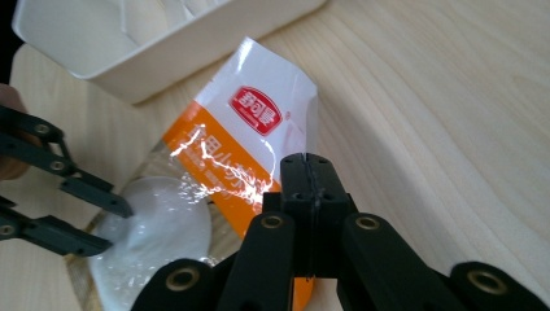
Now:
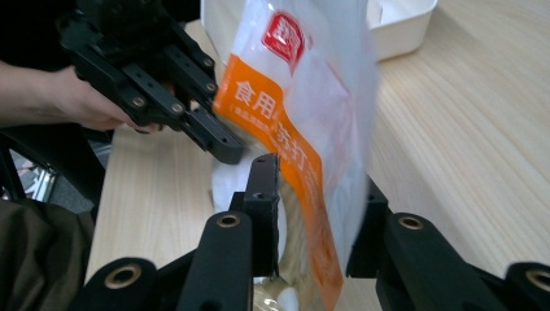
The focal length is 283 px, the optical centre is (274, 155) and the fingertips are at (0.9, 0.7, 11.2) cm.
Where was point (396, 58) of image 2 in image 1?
[302, 19]
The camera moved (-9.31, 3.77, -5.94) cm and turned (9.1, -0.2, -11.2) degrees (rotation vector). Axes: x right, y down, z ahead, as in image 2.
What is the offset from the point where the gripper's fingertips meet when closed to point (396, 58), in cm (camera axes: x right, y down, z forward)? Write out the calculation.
Match in image 1: (302, 19)
Lens distortion: small
With the camera's turn undone = (302, 19) rotated by (-9.1, 0.2, 11.2) degrees = (322, 78)
Shift in x = 322 - 396 = -74 px
Pixels from centre = 322 - 274 = 48 px
Depth = (focal length × move right - pixels from centre × move ahead) / shift = (283 × (-9.31) - 48 × (-5.94)) / (-74) = (-2634.73 - (-285.12)) / (-74) = -2349.61 / (-74) = 31.8 cm
Right of the camera = (x - centre x) × depth / focal length = (396 - 274) × 31.8 / 283 = 13.7 cm
Down from the camera = (y - centre y) × depth / focal length = (58 - 155) × 31.8 / 283 = -10.9 cm
From the fingertips = (right, down, depth) - fingertips = (13.7, -10.9, 31.8) - (0.9, 0.7, 11.2) = (12.8, -11.6, 20.6) cm
Between the fingers? no
